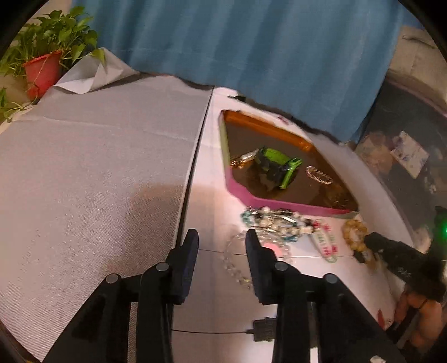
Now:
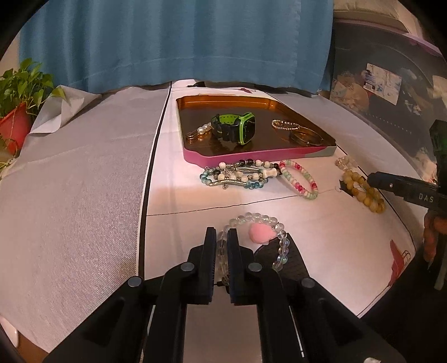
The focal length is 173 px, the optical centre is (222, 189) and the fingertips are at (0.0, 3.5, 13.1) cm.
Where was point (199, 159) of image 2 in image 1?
[243, 195]
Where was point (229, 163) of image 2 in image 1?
[272, 209]
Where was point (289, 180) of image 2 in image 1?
[320, 242]
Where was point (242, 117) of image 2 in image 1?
[292, 163]
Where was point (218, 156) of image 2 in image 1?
[263, 200]
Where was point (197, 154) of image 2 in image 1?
[244, 189]
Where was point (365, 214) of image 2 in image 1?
[367, 282]
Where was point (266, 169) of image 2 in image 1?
[303, 226]
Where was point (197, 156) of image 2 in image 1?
[243, 191]
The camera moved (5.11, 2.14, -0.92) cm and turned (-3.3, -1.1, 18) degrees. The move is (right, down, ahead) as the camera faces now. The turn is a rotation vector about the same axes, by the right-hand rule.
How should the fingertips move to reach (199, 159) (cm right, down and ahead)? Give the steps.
Match in image 1: (243, 195)
Lens distortion: small
Without the rotation = (243, 195) rotated by (3.3, 1.1, -18) degrees = (246, 178)
Parallax in x = 246 - 199 = 47 px
Pixels from centre = 246 - 222 = 24 px
Depth = (focal length * move right - pixels from centre * move ahead) / parallax = (173 * 5.11 - 24 * (-0.92)) / 47 = (884.03 - (-22.08)) / 47 = 906.11 / 47 = 19.3 cm
Right of the camera = (x - centre x) * depth / focal length = (199 - 222) * 19.3 / 173 = -2.6 cm
Down from the camera = (y - centre y) * depth / focal length = (159 - 189) * 19.3 / 173 = -3.3 cm
From the fingertips = (right, down, depth) - fingertips = (-2.6, -3.3, 19.3) - (0.0, 3.5, 13.1) = (-2.6, -6.8, 6.2) cm
Is that point where the fingertips would close? no
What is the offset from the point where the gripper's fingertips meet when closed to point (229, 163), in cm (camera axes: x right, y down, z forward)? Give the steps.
Match in image 1: (272, 209)
Lens distortion: small
Without the rotation = (272, 209) rotated by (3.3, 1.1, -18) degrees = (278, 182)
Parallax in x = 278 - 229 = 49 px
Pixels from centre = 278 - 222 = 56 px
Depth = (focal length * move right - pixels from centre * move ahead) / parallax = (173 * 5.11 - 56 * (-0.92)) / 49 = (884.03 - (-51.52)) / 49 = 935.55 / 49 = 19.1 cm
Right of the camera = (x - centre x) * depth / focal length = (229 - 222) * 19.1 / 173 = 0.8 cm
Down from the camera = (y - centre y) * depth / focal length = (163 - 189) * 19.1 / 173 = -2.9 cm
From the fingertips = (right, down, depth) - fingertips = (0.8, -2.9, 19.1) - (0.0, 3.5, 13.1) = (0.8, -6.4, 6.0) cm
Is that point where the fingertips would close? no
